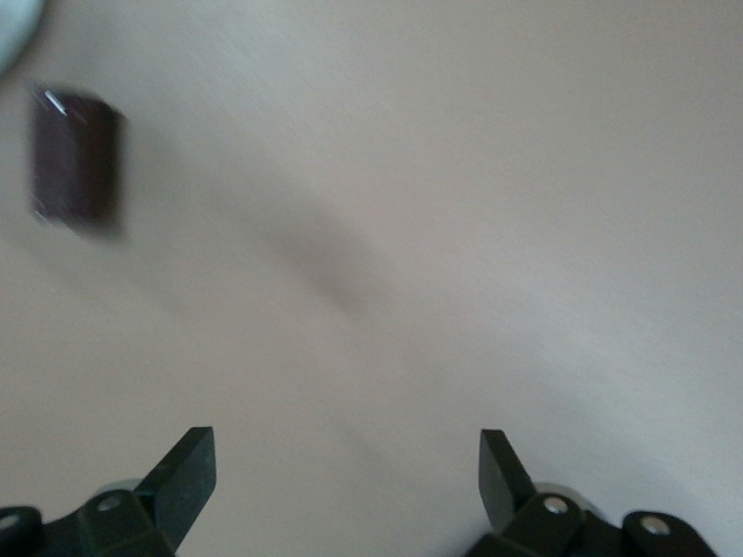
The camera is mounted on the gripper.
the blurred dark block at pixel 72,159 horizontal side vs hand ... left
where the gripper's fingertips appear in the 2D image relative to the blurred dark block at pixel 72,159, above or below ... below
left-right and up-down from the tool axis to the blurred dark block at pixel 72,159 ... left 132 millimetres; up 116 millimetres
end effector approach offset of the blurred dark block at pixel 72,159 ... 55 millimetres
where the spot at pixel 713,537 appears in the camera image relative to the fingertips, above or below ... below
